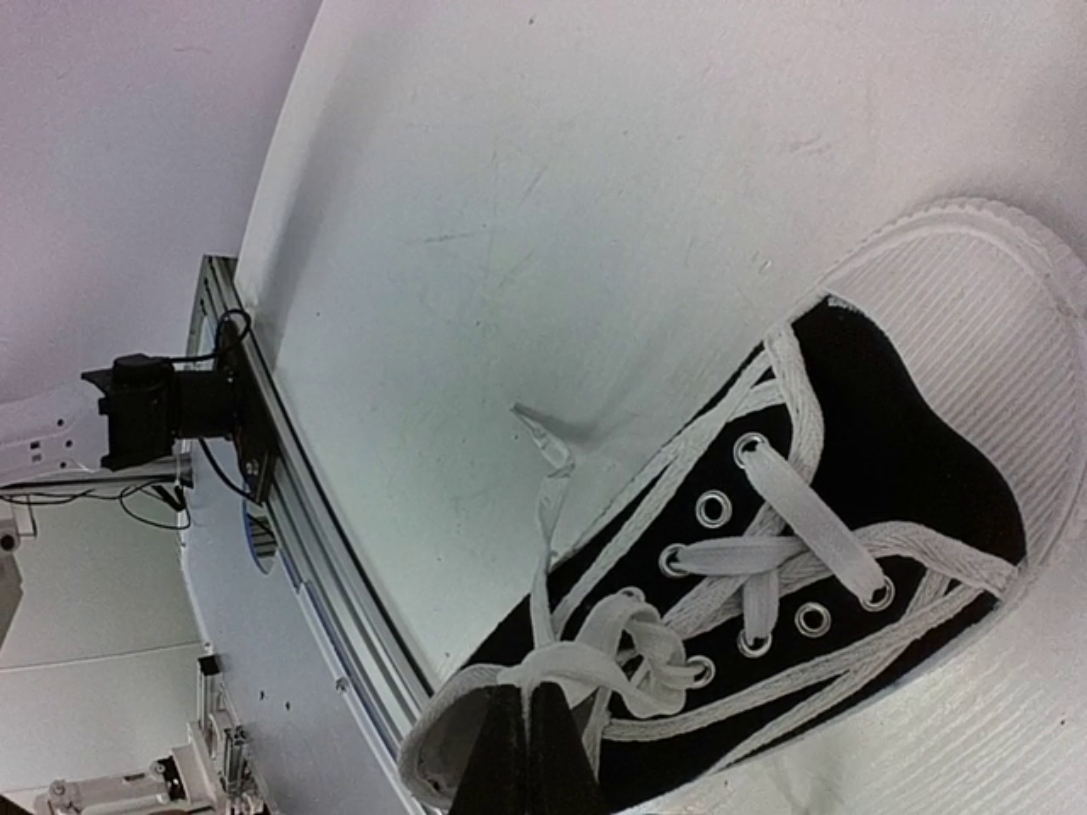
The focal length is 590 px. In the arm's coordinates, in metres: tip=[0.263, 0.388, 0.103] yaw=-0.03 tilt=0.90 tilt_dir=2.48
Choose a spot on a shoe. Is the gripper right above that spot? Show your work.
Shoe: pixel (867, 496)
Where the gripper would land: (662, 643)
Offset right in the image ≈ 0.038 m
Offset up in the image ≈ 0.032 m
Image right, in the arm's axes = (cos(yaw), sin(yaw)) = (cos(-0.03), sin(-0.03)) = (1.000, -0.030)
Image up, in the arm's axes = (-sin(yaw), cos(yaw)) = (0.030, 1.000)
Move = offset right * image right + offset up * image up = 0.038 * (1.000, -0.030) + 0.032 * (0.030, 1.000) = (0.039, 0.031) m
Target = tip + move = (0.263, 0.388) + (0.039, 0.031) = (0.302, 0.419) m
Distance to move = sqrt(0.039^2 + 0.031^2) = 0.050 m
Lined up (within 0.02 m)? 0.050 >= 0.02, so no
